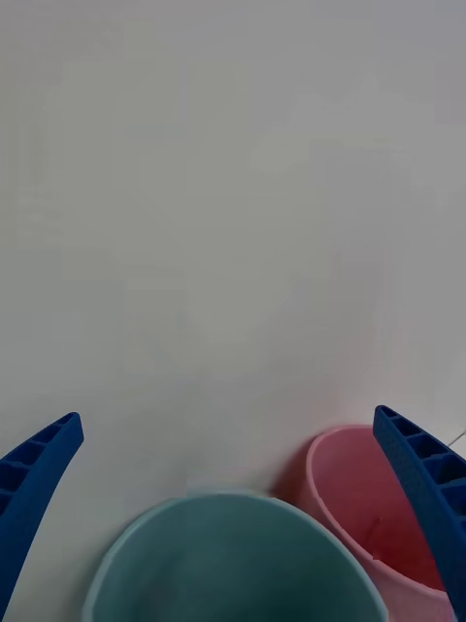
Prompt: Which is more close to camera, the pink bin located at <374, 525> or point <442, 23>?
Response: Point <442, 23>

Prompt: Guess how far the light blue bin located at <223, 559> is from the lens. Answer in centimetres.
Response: 27.8 cm

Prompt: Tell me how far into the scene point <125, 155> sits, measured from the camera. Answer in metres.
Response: 0.158 m

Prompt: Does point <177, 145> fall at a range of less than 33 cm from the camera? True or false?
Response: True

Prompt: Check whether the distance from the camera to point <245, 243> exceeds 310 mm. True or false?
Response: False

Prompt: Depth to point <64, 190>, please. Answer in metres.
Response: 0.148 m

